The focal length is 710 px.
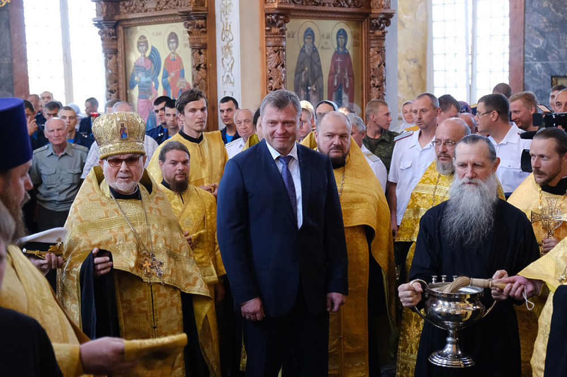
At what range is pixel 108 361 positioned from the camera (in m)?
2.01

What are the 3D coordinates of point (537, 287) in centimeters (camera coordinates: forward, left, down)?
(326, -116, 46)

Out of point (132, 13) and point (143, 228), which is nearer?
point (143, 228)

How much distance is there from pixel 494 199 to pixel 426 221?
376 mm

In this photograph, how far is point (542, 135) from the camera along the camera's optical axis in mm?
4301

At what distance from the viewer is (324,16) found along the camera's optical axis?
9.05 metres

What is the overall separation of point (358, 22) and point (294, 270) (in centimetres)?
627

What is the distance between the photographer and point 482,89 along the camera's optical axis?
16969 millimetres

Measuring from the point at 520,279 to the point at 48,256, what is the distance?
7.42 ft

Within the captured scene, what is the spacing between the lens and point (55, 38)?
51.2ft

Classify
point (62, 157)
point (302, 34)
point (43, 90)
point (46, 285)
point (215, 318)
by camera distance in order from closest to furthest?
point (46, 285) → point (215, 318) → point (62, 157) → point (302, 34) → point (43, 90)

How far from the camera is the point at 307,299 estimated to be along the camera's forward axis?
12.4ft

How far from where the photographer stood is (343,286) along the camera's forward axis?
395 cm

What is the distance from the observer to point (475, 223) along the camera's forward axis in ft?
12.0

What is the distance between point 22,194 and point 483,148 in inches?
98.6

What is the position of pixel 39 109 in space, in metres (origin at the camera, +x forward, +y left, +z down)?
(12.38, 4.25, -1.38)

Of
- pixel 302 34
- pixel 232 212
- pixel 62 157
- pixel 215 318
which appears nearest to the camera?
pixel 232 212

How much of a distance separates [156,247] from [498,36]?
1460cm

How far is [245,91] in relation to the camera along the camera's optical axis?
8.52m

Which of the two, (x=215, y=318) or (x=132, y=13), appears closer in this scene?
(x=215, y=318)

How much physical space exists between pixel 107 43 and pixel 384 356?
20.7 feet

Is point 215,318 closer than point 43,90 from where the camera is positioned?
Yes

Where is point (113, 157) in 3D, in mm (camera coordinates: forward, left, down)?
(3838, 917, -167)
